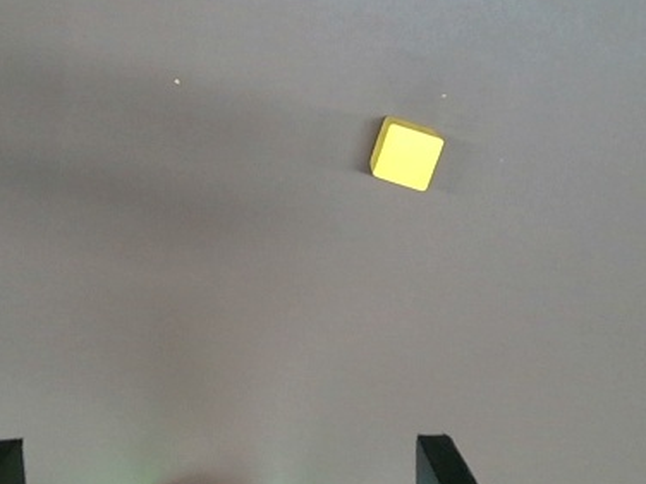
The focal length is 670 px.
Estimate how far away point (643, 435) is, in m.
0.678
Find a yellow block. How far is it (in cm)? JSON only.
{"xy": [406, 153], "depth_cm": 57.6}
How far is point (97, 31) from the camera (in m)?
0.617
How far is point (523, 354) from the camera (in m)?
0.666
